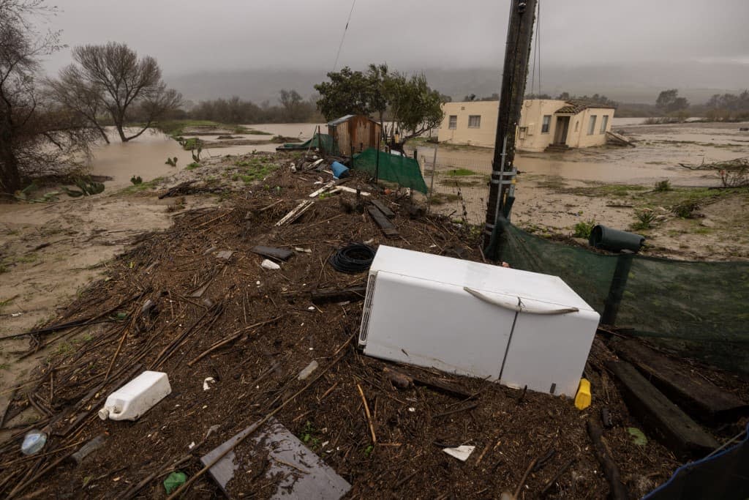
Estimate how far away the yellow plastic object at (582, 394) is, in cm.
268.0
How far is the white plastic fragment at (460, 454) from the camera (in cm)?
238.1
